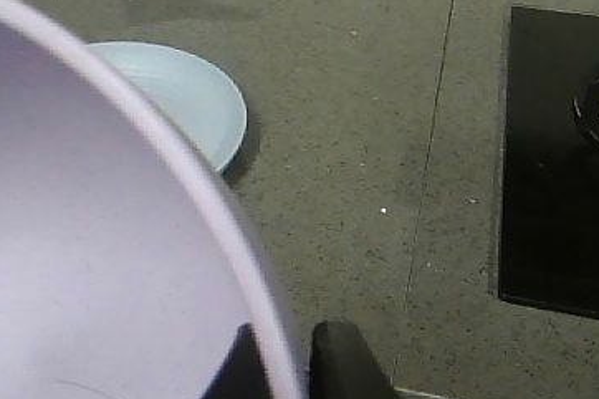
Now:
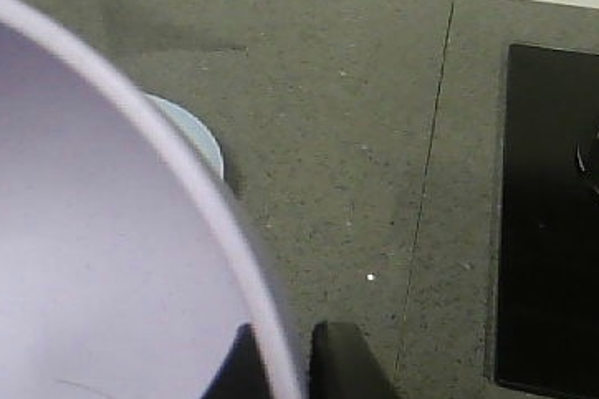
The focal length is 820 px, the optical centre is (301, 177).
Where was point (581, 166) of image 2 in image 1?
[578, 113]
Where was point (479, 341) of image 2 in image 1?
[483, 264]
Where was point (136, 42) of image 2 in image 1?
[158, 4]
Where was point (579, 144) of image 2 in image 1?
[576, 94]
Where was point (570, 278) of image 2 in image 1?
[567, 211]
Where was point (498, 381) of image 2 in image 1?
[501, 297]
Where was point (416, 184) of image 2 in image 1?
[424, 130]
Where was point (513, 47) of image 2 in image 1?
[515, 9]
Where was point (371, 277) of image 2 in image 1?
[384, 210]
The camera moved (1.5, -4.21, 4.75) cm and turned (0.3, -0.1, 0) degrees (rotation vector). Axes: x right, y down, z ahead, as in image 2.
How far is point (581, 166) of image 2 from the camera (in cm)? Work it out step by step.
Same point in image 1: (578, 113)
Lens distortion: small
Without the rotation = (578, 113) rotated by (-0.3, 0.1, 0) degrees = (579, 117)
Disparity in y = 117 - 166 = -49 px
Pixels from centre = 117 - 177 = -60 px
Depth = (focal length · move down - pixels from centre · move ahead) / disparity = (820 · (-4.21) - (-60) · 4.75) / (-49) = (-3452.2 - (-285)) / (-49) = -3167.2 / (-49) = 64.6 cm
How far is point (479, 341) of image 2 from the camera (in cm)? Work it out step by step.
Same point in image 1: (483, 264)
Lens distortion: small
Without the rotation = (483, 264) rotated by (-0.3, 0.1, 0) degrees = (485, 268)
Disparity in y = 268 - 341 = -73 px
Pixels from centre = 268 - 177 = 91 px
Depth = (focal length · move down - pixels from centre · move ahead) / disparity = (820 · (-4.21) - 91 · 4.75) / (-73) = (-3452.2 - 432.25) / (-73) = -3884.45 / (-73) = 53.2 cm
